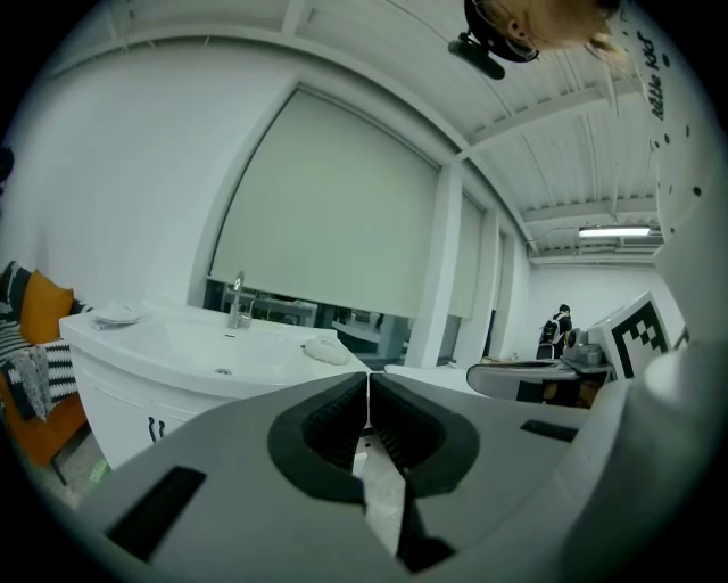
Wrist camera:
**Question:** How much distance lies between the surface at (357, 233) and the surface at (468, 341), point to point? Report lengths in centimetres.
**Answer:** approximately 197.9 centimetres

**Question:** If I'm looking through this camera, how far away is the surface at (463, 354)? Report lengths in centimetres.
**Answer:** approximately 203.1 centimetres

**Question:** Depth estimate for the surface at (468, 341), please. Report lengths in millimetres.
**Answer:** approximately 2026 millimetres

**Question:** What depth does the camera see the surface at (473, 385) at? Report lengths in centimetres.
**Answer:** approximately 13.3 centimetres

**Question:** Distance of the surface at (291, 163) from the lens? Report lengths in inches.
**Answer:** approximately 35.9 inches

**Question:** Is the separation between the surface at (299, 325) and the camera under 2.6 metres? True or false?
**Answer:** true

